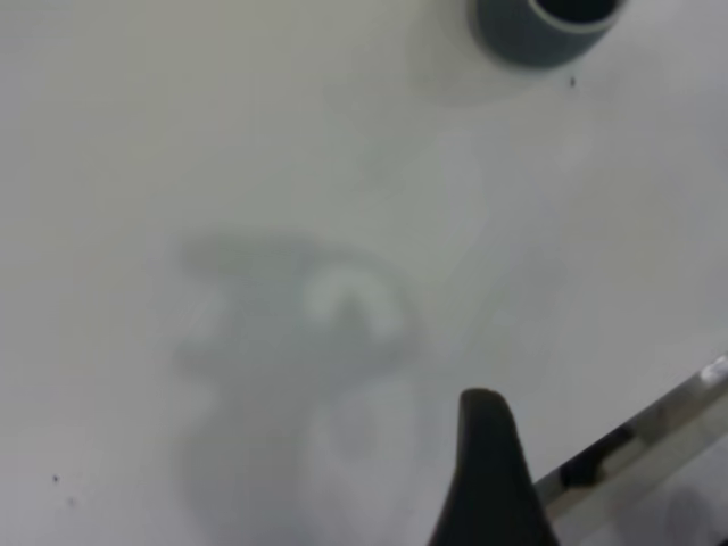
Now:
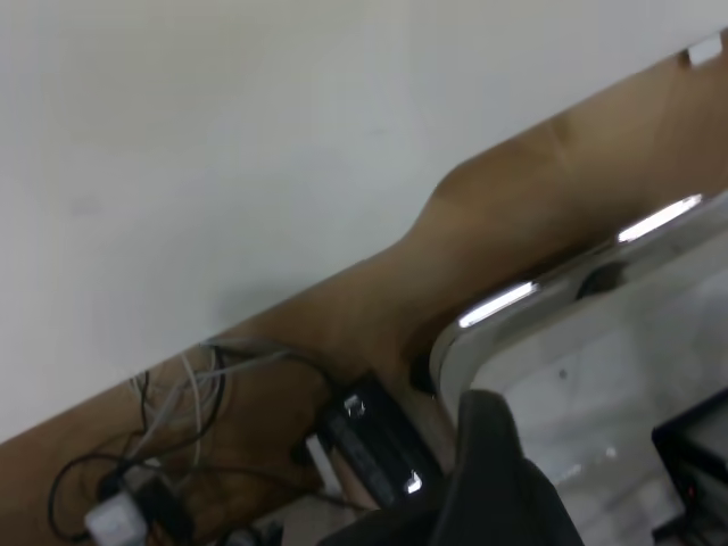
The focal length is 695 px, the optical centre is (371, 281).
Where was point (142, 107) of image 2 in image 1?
[225, 516]
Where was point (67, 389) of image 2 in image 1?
out of view
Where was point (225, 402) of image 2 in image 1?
out of view
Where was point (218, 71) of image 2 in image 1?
[281, 479]
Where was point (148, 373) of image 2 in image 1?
out of view
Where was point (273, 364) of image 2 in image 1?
out of view
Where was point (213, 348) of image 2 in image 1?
out of view
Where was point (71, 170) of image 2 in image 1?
out of view
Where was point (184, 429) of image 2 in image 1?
out of view
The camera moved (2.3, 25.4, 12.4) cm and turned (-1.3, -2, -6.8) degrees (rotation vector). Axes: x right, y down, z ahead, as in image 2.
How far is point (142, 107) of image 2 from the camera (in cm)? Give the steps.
Match in image 1: (225, 516)
Lens distortion: small
With the camera's turn undone = (225, 516) rotated by (1.3, 2, 6.8) degrees = (226, 480)
Shift in y = 480 - 107 = 373 px
Pixels from centre = 480 - 281 = 199 px
Depth = (focal length × move down - pixels from centre × move ahead) / shift = (695 × 25.4 - 199 × 12.4) / 373 = (17653 - 2467.6) / 373 = 15185.4 / 373 = 40.7 cm
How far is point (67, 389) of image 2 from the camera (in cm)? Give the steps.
Match in image 1: out of view, so can't triangulate
Depth by eye ≈ 42.0 cm
